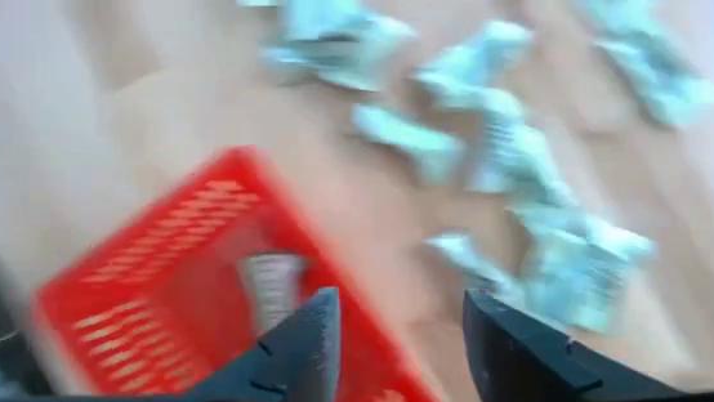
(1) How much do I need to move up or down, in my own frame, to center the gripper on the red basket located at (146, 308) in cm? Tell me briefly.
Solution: It's 5.8 cm down.
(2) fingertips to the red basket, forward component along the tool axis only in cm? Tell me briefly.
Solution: 9.5 cm in the pointing direction.
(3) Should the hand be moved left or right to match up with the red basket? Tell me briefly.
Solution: That's left.
